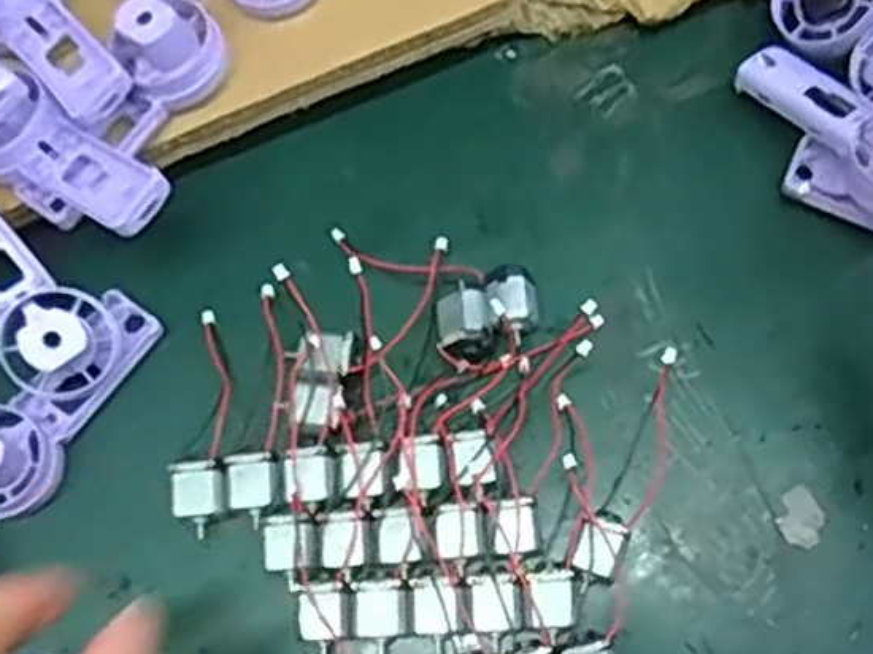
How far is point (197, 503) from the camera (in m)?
0.348
